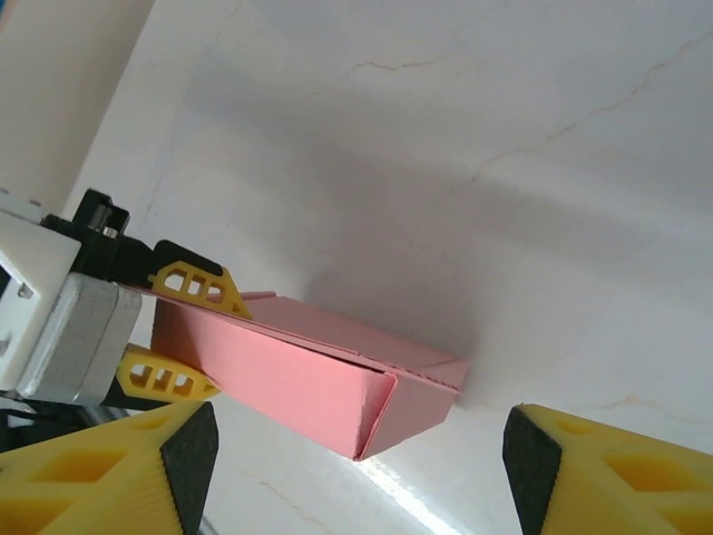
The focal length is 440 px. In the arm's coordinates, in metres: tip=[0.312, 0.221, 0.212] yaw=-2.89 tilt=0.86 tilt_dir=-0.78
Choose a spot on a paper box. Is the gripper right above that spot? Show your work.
Paper box: pixel (295, 373)
Spot straight below the gripper: (528, 393)
Offset right in the picture ~ -0.078 m
Offset up in the picture ~ 0.011 m
Picture right, in the arm's axes = (cos(yaw), sin(yaw)) = (cos(-2.89), sin(-2.89)) = (-0.969, -0.249)
Picture up, in the arm's axes = (-sin(yaw), cos(yaw)) = (0.249, -0.969)
Move = offset right * picture right + offset up * picture up = -0.078 * (-0.969, -0.249) + 0.011 * (0.249, -0.969) = (0.078, 0.009) m
New position = tip + move = (0.312, 0.221) + (0.078, 0.009) = (0.390, 0.230) m
Distance to move = sqrt(0.078**2 + 0.009**2) = 0.079 m
Lined up (within 0.02 m)? 0.079 >= 0.02, so no
